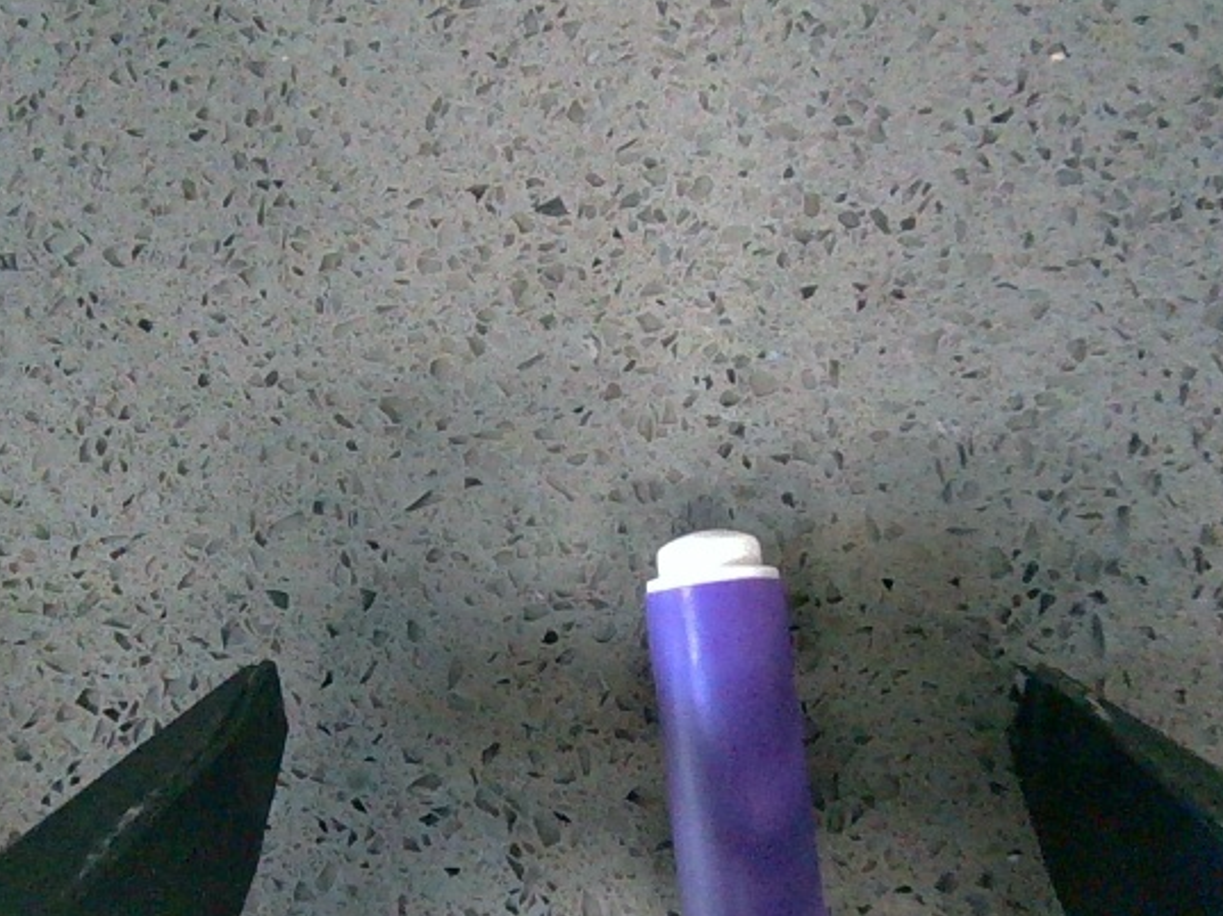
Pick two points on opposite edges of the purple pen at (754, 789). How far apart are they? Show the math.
True span: about 1.5 cm
Edges: (667, 801), (810, 783)
Apparent span = sqrt((810 - 667)^2 + (801 - 783)^2) = 144 px
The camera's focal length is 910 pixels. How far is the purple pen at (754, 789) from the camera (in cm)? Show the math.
Depth = focal length * true span / apparent span = 910 * 1.5 / 144 = 9.5 cm
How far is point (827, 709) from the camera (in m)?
0.104
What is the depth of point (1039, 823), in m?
0.098
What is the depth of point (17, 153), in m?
0.130
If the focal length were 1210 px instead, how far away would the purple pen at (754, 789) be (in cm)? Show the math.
Depth = focal length * true span / apparent span = 1210 * 1.5 / 144 = 12.6 cm
